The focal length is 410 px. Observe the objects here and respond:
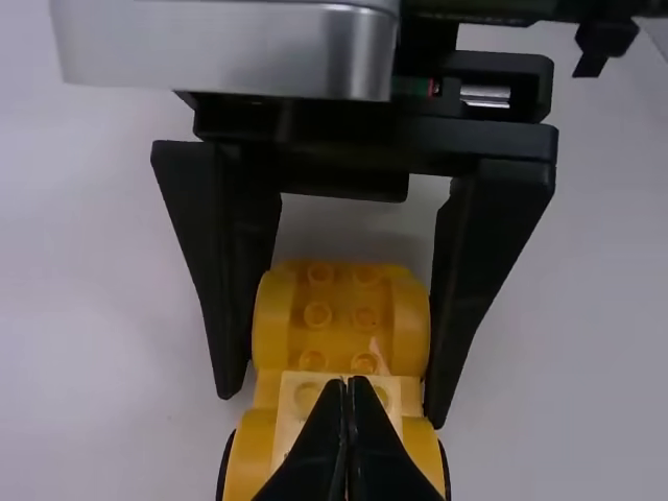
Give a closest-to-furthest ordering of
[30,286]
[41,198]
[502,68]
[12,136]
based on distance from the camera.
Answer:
[502,68] → [30,286] → [41,198] → [12,136]

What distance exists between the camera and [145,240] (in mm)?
172

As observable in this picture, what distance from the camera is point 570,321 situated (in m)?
0.160

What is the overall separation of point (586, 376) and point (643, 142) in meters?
0.148

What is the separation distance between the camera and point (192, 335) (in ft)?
0.493

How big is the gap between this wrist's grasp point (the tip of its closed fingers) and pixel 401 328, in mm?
35

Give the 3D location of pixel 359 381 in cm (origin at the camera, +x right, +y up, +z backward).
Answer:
(0.4, -2.7, -8.8)

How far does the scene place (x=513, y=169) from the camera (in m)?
0.094

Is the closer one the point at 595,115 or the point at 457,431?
the point at 457,431

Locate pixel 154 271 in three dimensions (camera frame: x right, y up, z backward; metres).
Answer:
(-0.076, -0.007, -0.164)

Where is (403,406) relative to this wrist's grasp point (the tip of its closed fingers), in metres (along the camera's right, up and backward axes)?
(0.017, -0.010, -0.023)

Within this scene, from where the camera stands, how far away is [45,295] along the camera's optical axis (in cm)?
15.6

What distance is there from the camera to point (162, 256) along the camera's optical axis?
168mm

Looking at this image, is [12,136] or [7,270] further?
[12,136]

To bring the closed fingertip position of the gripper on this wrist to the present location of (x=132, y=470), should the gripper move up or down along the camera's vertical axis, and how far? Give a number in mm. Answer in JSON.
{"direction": "down", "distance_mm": 33}

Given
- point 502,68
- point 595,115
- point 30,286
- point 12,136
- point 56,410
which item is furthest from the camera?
point 595,115

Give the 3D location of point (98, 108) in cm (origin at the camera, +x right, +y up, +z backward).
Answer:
(-13.1, 7.9, -21.6)

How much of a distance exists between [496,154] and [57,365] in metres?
0.157

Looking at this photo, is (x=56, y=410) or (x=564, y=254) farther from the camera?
(x=564, y=254)

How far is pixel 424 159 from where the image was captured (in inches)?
3.97

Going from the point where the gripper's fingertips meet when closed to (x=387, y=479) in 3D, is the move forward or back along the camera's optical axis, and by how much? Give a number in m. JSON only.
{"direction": "back", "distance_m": 0.040}

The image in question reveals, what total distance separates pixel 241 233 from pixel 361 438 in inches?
2.84

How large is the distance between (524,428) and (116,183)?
198mm

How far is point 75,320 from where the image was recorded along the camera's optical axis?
0.496ft

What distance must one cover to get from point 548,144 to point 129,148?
18.9 cm

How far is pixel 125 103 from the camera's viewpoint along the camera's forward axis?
0.720 ft

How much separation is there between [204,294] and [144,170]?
106 mm
